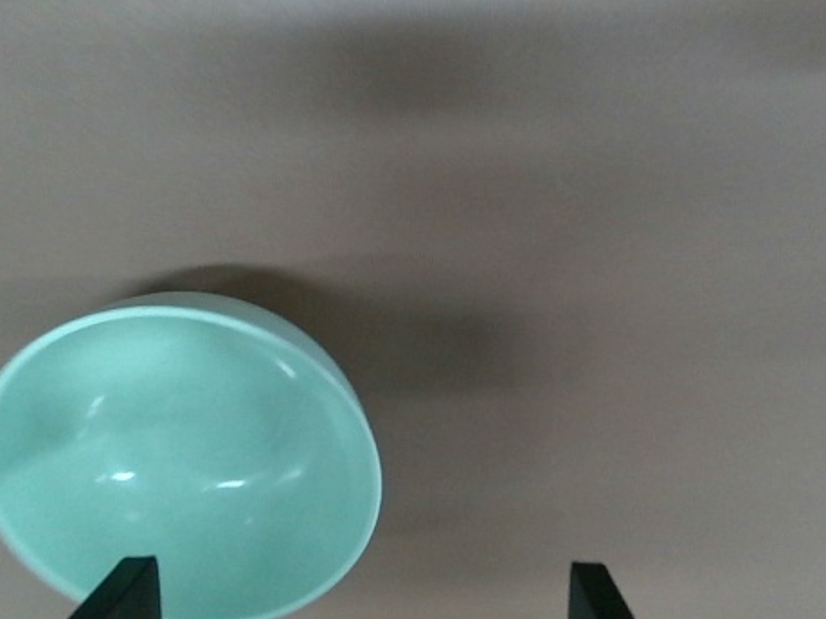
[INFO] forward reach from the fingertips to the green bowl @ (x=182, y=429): 120 mm
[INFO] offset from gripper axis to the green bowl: 83 mm to the left / 3 mm up
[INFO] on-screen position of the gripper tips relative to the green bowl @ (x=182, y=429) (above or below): below
